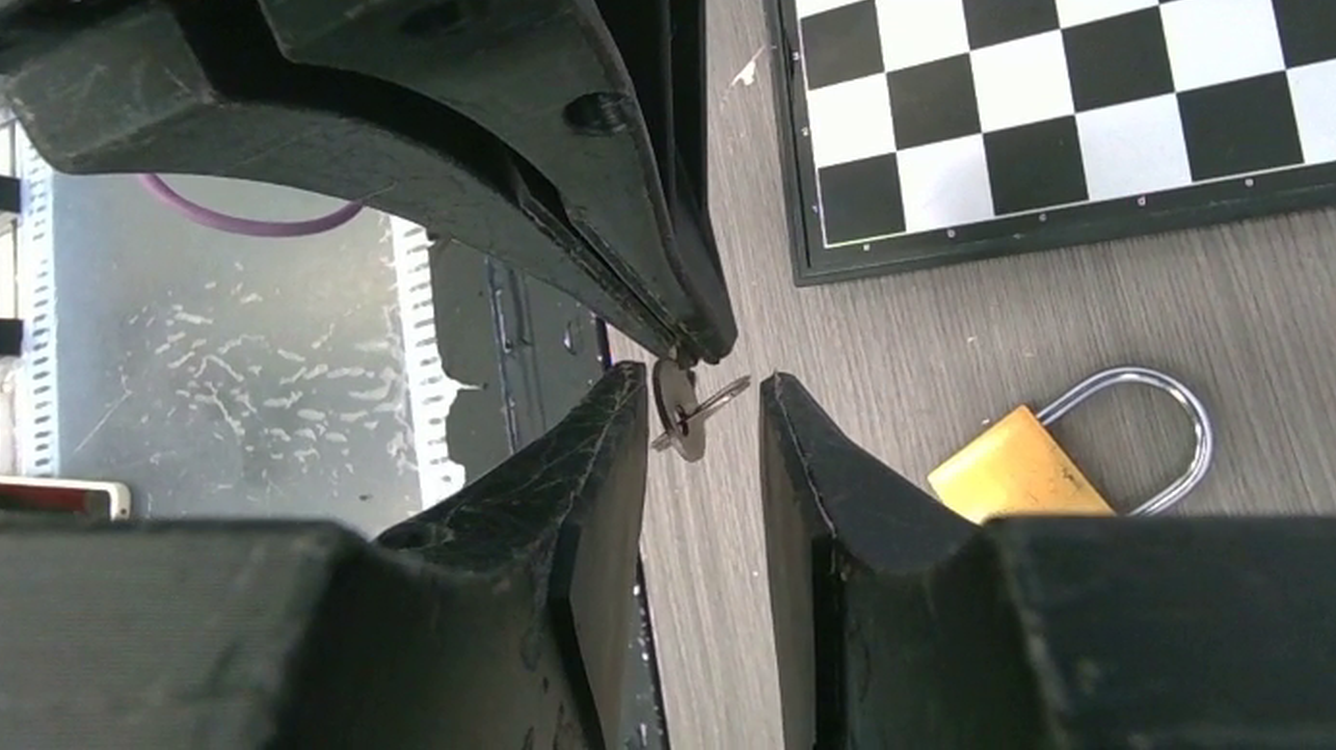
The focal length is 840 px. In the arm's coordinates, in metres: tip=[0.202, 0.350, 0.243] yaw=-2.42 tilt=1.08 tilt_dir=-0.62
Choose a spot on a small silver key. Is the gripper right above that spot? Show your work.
Small silver key: pixel (681, 411)
Where the gripper would land: (917, 406)
Offset right in the picture ~ -0.005 m
Offset up in the picture ~ -0.005 m
Picture right, in the arm's axes = (cos(yaw), sin(yaw)) = (cos(-2.42), sin(-2.42)) = (-0.751, -0.661)
Picture up, in the arm's axes = (-sin(yaw), cos(yaw)) = (0.661, -0.751)
Move = offset right * picture right + offset up * picture up = -0.005 * (-0.751, -0.661) + (-0.005) * (0.661, -0.751) = (0.000, 0.007) m
Goal = tip + move = (0.202, 0.350) + (0.000, 0.007) = (0.202, 0.357) m
Distance to move = sqrt(0.000**2 + 0.007**2) = 0.007 m
Lined up (within 0.02 m)? 0.007 < 0.02, so yes
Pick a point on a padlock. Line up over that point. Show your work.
Padlock: pixel (1011, 475)
Where the gripper would land: (917, 406)
Offset right in the picture ~ 0.038 m
Offset up in the picture ~ -0.027 m
Picture right, in the arm's axes = (cos(yaw), sin(yaw)) = (cos(-2.42), sin(-2.42)) = (-0.751, -0.661)
Picture up, in the arm's axes = (-sin(yaw), cos(yaw)) = (0.661, -0.751)
Move = offset right * picture right + offset up * picture up = 0.038 * (-0.751, -0.661) + (-0.027) * (0.661, -0.751) = (-0.046, -0.005) m
Goal = tip + move = (0.202, 0.350) + (-0.046, -0.005) = (0.156, 0.345) m
Distance to move = sqrt((-0.046)**2 + (-0.005)**2) = 0.046 m
Lined up already (within 0.02 m)? 0.046 >= 0.02, so no
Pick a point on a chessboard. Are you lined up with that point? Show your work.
Chessboard: pixel (1148, 31)
Where the gripper would land: (917, 406)
Offset right in the picture ~ 0.097 m
Offset up in the picture ~ 0.142 m
Picture right, in the arm's axes = (cos(yaw), sin(yaw)) = (cos(-2.42), sin(-2.42)) = (-0.751, -0.661)
Picture up, in the arm's axes = (-sin(yaw), cos(yaw)) = (0.661, -0.751)
Move = offset right * picture right + offset up * picture up = 0.097 * (-0.751, -0.661) + 0.142 * (0.661, -0.751) = (0.021, -0.171) m
Goal = tip + move = (0.202, 0.350) + (0.021, -0.171) = (0.223, 0.179) m
Distance to move = sqrt(0.021**2 + (-0.171)**2) = 0.172 m
Lined up (within 0.02 m)? 0.172 >= 0.02, so no
